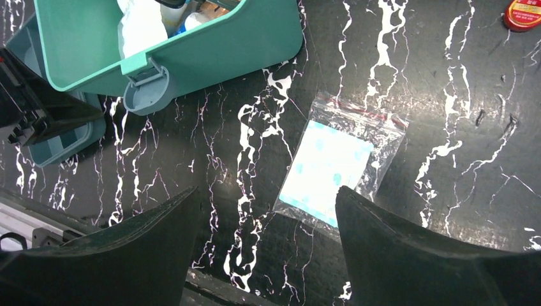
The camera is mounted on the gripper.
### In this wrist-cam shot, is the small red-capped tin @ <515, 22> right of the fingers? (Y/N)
Y.

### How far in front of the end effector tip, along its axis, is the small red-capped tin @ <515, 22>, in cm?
12.7 centimetres from the fingertips.

